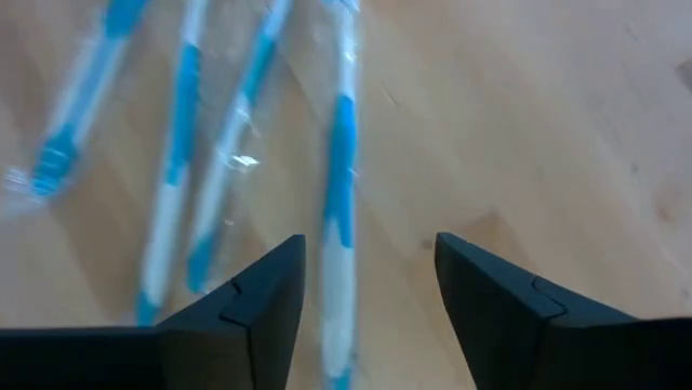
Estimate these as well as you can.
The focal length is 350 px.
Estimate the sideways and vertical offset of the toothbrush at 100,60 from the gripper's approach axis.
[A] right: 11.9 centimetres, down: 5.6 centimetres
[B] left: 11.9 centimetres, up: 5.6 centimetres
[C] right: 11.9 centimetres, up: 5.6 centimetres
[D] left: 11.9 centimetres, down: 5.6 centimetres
[B]
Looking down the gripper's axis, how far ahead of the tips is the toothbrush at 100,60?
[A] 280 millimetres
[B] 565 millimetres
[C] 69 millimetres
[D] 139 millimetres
[C]
